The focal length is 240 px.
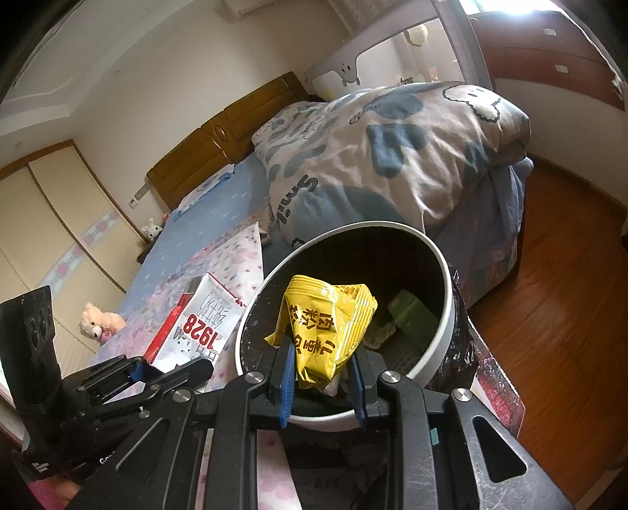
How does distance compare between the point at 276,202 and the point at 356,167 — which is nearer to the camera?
the point at 356,167

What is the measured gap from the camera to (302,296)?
115 millimetres

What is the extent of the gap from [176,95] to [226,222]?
195.1 cm

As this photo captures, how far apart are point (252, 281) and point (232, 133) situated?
2178 mm

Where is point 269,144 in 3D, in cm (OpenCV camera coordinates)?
(-29.9, -74.8, 128.6)

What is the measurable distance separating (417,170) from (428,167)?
0.019 meters

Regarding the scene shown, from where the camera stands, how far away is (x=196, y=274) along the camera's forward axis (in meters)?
0.445

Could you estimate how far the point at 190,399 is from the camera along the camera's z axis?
6.2cm

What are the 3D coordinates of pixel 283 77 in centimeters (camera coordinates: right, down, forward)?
(-33.1, -180.1, 172.4)

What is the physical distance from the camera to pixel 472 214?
0.429 metres

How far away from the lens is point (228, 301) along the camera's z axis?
184 mm

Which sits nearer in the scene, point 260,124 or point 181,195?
point 260,124

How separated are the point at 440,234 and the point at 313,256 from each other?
0.926ft

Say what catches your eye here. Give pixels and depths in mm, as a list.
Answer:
- carton (196, 326): 158 mm
- wrapper (326, 326): 105 mm
- bin (448, 283): 146 mm

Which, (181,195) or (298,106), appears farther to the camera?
(181,195)

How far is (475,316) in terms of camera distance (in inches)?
26.59

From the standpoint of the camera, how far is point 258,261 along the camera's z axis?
38.8 cm

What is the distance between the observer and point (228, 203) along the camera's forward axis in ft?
3.625
